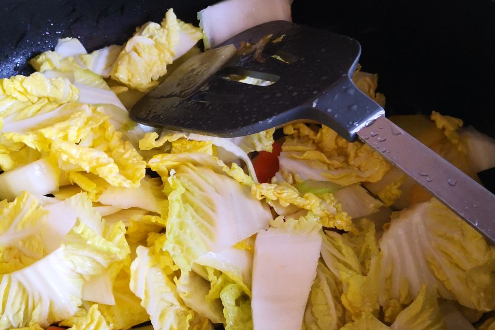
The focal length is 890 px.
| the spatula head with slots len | 0.099 metres. |
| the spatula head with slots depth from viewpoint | 0.403 metres. |
